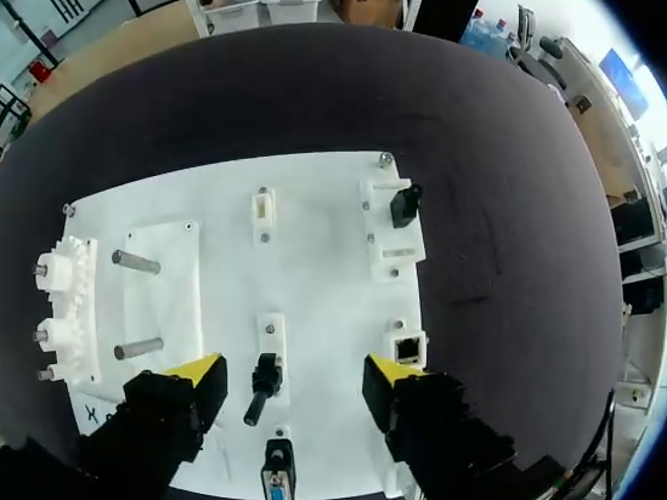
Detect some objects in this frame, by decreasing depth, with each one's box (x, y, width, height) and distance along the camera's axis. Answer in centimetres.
- black cable connector: [390, 184, 33, 44], 11.5 cm
- metal peg: [112, 250, 48, 24], 10.9 cm
- metal peg: [114, 337, 50, 23], 10.6 cm

